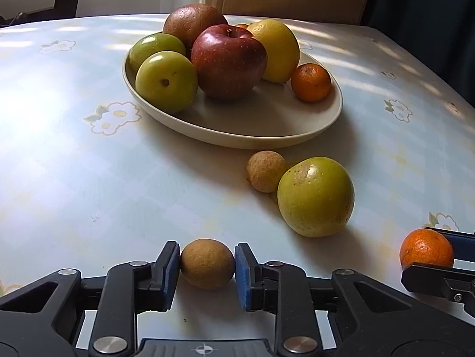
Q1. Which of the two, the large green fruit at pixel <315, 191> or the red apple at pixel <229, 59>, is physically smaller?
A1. The large green fruit.

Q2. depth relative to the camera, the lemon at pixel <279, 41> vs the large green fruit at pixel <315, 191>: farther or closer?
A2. Farther.

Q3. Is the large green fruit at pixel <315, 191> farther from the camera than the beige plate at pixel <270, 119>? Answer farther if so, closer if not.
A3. Closer.

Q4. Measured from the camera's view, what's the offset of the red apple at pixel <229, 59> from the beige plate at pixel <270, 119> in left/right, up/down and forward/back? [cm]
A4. Left 3.7 centimeters, up 3.8 centimeters, back 3.9 centimeters.

